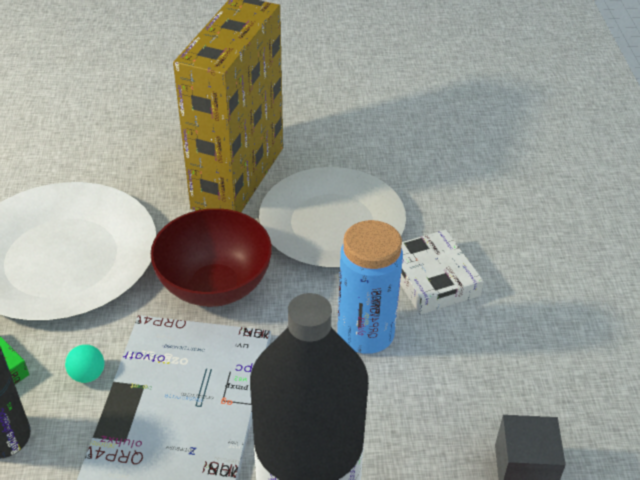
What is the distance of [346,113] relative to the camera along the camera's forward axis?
1.293m

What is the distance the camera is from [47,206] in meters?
1.130

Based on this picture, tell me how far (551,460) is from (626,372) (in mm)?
190

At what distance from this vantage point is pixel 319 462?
0.672 metres

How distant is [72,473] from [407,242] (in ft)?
1.481

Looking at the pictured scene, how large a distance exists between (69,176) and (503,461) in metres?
0.668

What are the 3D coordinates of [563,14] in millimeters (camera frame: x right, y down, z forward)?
(400, -371, 1494)

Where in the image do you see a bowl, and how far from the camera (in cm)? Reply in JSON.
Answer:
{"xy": [211, 256], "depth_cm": 107.8}

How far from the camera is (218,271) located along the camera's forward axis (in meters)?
1.064

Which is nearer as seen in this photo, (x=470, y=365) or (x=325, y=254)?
(x=470, y=365)

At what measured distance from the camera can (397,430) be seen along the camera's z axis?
3.003ft

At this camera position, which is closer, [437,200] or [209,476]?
[209,476]

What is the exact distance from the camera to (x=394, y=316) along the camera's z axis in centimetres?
95.9

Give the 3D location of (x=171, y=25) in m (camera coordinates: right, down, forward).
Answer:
(-0.238, -0.343, 1.455)

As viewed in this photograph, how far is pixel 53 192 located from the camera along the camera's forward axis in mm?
1138

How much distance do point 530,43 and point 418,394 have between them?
0.712 metres

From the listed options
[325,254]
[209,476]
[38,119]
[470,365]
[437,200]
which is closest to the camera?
[209,476]

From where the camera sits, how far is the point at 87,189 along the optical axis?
1.142 m

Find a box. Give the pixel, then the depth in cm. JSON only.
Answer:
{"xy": [231, 104], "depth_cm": 101.8}
